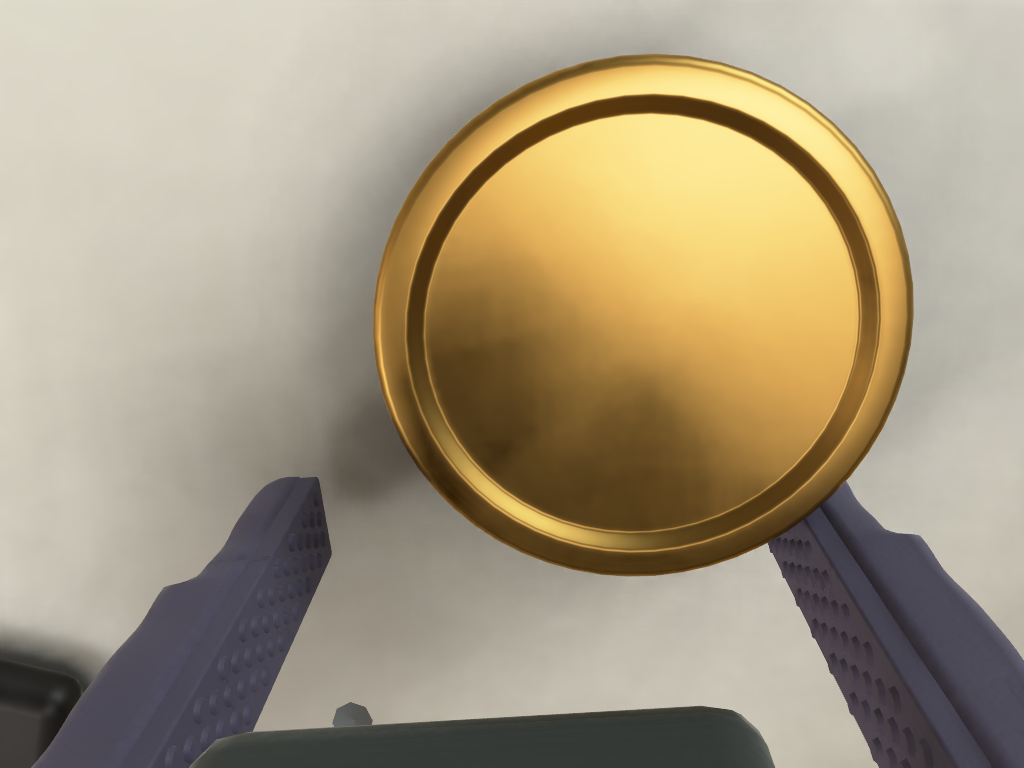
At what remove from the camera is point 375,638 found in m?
0.191

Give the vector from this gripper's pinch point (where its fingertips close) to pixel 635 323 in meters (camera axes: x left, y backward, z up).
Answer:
(-0.012, 0.044, 0.030)

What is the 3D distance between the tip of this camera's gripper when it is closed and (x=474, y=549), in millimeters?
24

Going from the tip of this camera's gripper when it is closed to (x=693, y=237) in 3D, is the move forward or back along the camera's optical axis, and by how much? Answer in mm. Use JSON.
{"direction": "back", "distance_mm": 48}

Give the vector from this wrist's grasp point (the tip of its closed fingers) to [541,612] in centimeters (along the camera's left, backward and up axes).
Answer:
(-0.1, -2.1, -2.6)

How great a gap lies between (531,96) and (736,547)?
0.231ft

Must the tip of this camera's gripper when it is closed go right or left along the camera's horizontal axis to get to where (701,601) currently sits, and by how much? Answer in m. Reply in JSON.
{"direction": "right", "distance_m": 0.035}

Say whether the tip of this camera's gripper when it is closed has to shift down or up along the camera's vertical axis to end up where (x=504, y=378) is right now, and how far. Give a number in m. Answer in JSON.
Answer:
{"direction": "up", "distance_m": 0.023}

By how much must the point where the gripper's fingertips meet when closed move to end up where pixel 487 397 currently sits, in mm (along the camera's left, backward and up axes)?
(8, 40, 20)

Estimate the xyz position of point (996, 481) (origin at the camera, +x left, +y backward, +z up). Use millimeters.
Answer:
(-96, -176, -19)

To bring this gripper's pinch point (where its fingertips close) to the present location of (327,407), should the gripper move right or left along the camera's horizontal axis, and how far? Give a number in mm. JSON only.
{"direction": "left", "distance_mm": 41}

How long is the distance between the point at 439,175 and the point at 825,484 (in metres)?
0.070

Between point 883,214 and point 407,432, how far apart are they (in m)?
0.071

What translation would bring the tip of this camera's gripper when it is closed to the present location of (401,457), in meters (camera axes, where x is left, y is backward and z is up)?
(0.027, -0.011, 0.007)

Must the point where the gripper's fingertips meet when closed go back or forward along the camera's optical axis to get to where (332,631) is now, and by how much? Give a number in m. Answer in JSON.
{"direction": "forward", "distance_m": 0.024}

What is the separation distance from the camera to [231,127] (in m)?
0.159

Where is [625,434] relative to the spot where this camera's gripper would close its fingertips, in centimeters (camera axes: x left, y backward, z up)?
(-1.1, 3.9, 1.4)

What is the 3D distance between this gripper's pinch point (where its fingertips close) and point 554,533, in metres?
0.035

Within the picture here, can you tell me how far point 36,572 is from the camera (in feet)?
0.618

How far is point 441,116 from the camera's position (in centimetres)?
15.7
